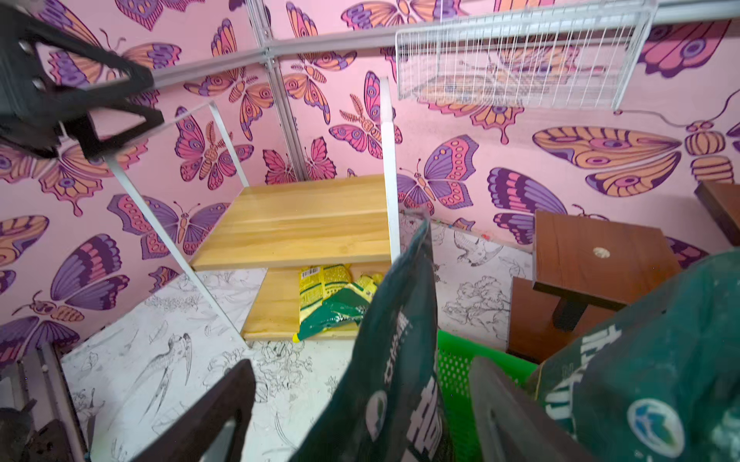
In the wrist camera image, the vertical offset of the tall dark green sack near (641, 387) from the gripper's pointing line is one inch down.
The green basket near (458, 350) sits fourteen inches from the camera.
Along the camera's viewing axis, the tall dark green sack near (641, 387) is five inches out.
